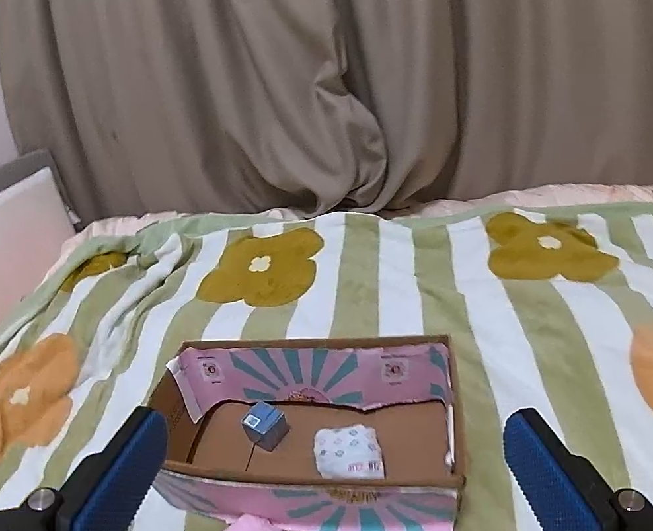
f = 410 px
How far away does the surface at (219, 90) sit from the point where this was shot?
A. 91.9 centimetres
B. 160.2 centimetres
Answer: A
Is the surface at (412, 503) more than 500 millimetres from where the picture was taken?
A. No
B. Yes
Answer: A
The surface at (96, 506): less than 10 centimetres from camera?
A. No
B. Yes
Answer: B
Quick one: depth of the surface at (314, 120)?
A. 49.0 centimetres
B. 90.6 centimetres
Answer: B
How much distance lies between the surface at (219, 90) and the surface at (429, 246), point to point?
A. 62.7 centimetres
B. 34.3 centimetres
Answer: A
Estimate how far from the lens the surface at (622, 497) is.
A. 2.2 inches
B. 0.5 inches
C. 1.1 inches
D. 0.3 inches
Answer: A
